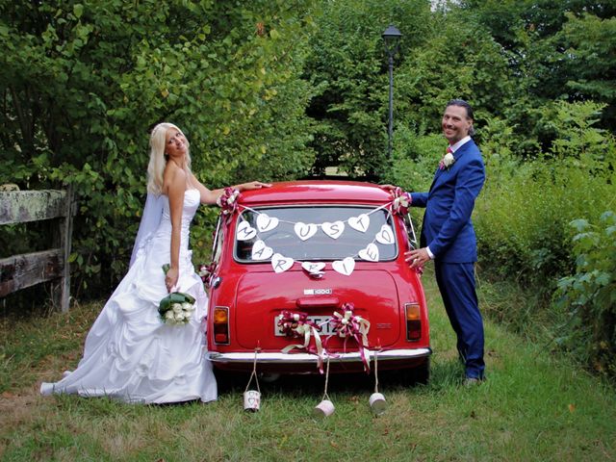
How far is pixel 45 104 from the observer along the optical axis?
29.2ft

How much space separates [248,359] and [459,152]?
7.71 ft

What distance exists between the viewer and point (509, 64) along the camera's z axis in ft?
82.2

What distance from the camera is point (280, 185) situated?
285 inches

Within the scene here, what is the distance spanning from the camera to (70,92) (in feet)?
27.3

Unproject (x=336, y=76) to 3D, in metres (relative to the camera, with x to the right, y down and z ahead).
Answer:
(0.84, -4.56, 23.42)

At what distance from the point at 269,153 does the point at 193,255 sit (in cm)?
453

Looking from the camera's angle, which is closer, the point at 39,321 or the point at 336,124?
the point at 39,321

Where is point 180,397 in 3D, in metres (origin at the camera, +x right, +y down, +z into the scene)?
(-0.96, 1.26, 5.98)

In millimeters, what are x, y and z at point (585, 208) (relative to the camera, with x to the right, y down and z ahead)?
(2991, -244, 8539)

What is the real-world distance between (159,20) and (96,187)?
1.94 metres

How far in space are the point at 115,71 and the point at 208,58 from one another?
1.08 metres

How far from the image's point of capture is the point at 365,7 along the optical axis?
24.2 m

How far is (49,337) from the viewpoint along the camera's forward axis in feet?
26.6

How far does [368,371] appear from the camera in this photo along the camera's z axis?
19.2ft

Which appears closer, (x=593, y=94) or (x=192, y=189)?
(x=192, y=189)

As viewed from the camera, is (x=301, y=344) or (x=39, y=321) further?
(x=39, y=321)

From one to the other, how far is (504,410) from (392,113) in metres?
15.5

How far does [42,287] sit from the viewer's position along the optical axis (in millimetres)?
9258

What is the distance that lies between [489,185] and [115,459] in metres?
9.31

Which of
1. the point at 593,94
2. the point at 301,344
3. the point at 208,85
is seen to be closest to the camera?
the point at 301,344

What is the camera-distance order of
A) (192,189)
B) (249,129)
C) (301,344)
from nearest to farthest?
(301,344), (192,189), (249,129)

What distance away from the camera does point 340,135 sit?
73.3 feet
